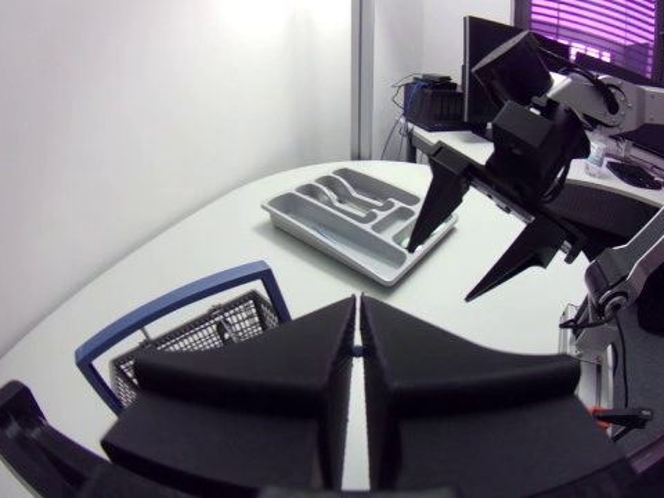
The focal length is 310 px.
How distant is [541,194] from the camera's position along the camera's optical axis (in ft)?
0.680

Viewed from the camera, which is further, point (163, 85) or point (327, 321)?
point (163, 85)

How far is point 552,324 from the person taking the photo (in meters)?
0.429

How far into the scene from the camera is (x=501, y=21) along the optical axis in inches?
56.89

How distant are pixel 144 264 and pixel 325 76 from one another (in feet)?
3.061

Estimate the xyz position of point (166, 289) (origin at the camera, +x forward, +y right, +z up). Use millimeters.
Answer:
(555, -326, -84)

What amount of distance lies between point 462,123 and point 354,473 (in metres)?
1.468

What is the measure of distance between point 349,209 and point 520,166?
529 mm

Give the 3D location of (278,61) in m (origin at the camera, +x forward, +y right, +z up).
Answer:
(0.870, -0.183, 0.596)

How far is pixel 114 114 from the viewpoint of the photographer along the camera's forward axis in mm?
518

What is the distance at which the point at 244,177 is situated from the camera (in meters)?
0.942

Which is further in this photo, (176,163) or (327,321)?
(176,163)

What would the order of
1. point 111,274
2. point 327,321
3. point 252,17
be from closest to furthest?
1. point 327,321
2. point 111,274
3. point 252,17

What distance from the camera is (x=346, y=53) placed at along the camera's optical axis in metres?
1.139

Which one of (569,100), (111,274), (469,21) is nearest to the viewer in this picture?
(569,100)

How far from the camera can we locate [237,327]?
1.242 feet

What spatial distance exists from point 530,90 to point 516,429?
0.281 m

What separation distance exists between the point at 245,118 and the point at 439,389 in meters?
0.959

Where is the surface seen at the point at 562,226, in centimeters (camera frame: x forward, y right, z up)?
(19.5, 17.7, 1.5)

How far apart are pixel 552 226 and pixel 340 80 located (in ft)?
3.953

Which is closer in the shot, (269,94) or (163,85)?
(163,85)

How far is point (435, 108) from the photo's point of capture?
1.245 meters

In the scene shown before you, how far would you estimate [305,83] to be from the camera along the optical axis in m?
1.013
